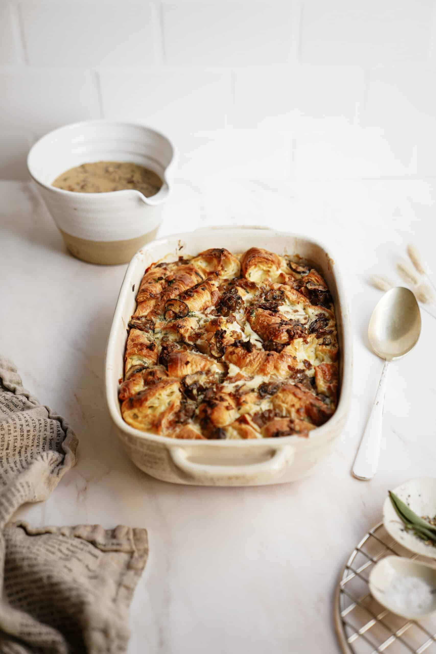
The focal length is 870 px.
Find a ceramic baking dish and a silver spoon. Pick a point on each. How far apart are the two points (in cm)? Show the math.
Ceramic baking dish: at (226, 451), depth ≈ 71.2 cm
Silver spoon: at (387, 347), depth ≈ 92.2 cm
Difference in the image plane ≈ 19.2 cm
Depth difference = 92.2 − 71.2 = 21.0 cm
Distance = √(difference in the image plane² + depth difference²) = √(19.2² + 21.0²) = 28.5 cm
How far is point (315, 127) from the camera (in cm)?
117.0
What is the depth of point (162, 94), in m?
1.135
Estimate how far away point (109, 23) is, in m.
1.065
